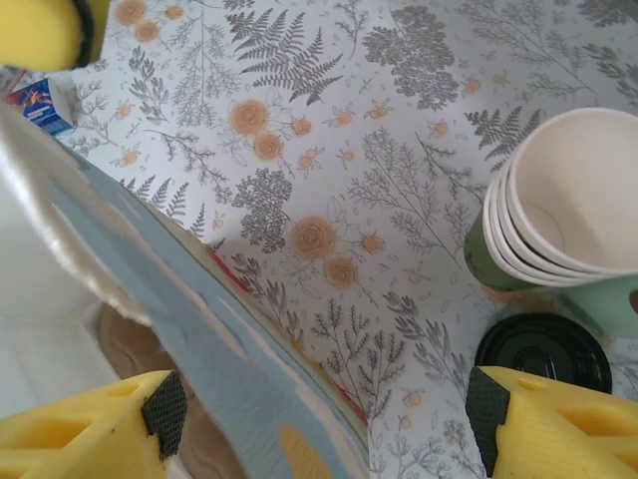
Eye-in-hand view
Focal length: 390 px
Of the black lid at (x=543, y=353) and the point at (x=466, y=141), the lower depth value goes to the black lid at (x=543, y=353).
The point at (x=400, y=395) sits 318 mm from the camera.
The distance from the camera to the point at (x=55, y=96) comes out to 408 mm.
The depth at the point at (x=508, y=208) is 207 mm.
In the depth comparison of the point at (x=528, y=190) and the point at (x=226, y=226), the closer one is the point at (x=528, y=190).
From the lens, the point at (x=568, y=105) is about 372 mm away.
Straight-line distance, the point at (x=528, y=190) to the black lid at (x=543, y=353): 131 mm.
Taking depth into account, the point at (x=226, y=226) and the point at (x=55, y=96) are 239 mm apart.
